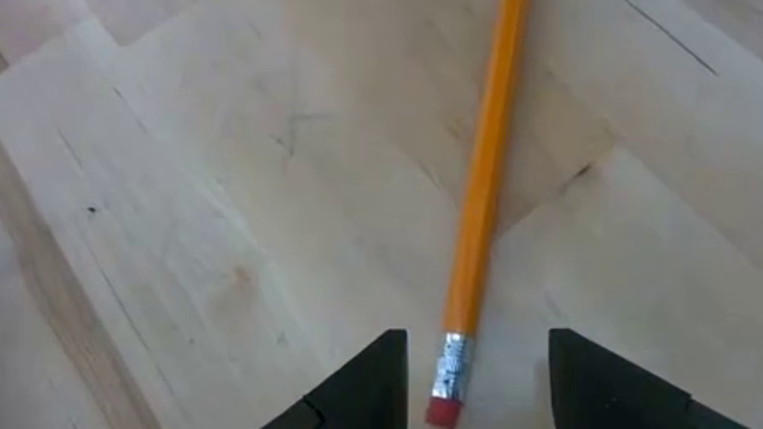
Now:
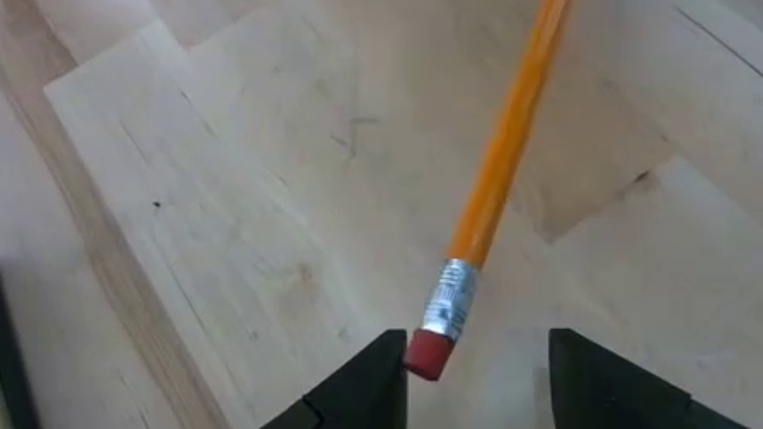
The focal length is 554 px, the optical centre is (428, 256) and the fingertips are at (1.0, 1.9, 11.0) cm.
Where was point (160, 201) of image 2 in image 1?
[95, 206]
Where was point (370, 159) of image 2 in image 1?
[311, 158]
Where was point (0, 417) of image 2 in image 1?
out of view
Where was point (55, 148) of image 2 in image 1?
out of view
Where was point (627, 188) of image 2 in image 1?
[569, 182]
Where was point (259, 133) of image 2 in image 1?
[196, 133]
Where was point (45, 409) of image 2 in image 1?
out of view
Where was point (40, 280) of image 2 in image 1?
out of view
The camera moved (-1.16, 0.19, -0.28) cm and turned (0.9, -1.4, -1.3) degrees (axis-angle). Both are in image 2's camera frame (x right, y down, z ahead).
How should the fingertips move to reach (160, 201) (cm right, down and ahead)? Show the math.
In image 1: (95, 206)
Lens distortion: small
Corrected for the turn = (95, 206) rotated by (-0.9, 1.4, 1.3) degrees = (115, 208)
Disparity in x = 115 - 160 = -45 px
Pixels from centre = 115 - 428 = -313 px
Depth = (focal length · move right - pixels from centre · move ahead) / disparity = (554 · (-1.16) - (-313) · (-0.28)) / (-45) = (-642.64 - 87.64) / (-45) = -730.28 / (-45) = 16.2 cm
Right of the camera = (x - centre x) · depth / focal length = (160 - 428) · 16.2 / 554 = -7.8 cm
Down from the camera = (y - centre y) · depth / focal length = (201 - 256) · 16.2 / 554 = -1.6 cm
From the fingertips = (right, down, depth) - fingertips = (-7.8, -1.6, 16.2) - (1.0, 1.9, 11.0) = (-8.8, -3.5, 5.2) cm
If I closed now, would that point be between the fingertips? no
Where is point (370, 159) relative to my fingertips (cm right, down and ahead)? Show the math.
In image 1: (311, 158)
Lens distortion: small
Corrected for the turn = (311, 158) rotated by (-0.9, 1.4, 1.3) degrees = (327, 165)
Disparity in x = 327 - 370 = -43 px
Pixels from centre = 327 - 428 = -101 px
Depth = (focal length · move right - pixels from centre · move ahead) / disparity = (554 · (-1.16) - (-101) · (-0.28)) / (-43) = (-642.64 - 28.28) / (-43) = -670.92 / (-43) = 15.6 cm
Right of the camera = (x - centre x) · depth / focal length = (370 - 428) · 15.6 / 554 = -1.6 cm
Down from the camera = (y - centre y) · depth / focal length = (159 - 256) · 15.6 / 554 = -2.7 cm
From the fingertips = (right, down, depth) - fingertips = (-1.6, -2.7, 15.6) - (1.0, 1.9, 11.0) = (-2.6, -4.6, 4.6) cm
If I closed now, would that point be between the fingertips? no
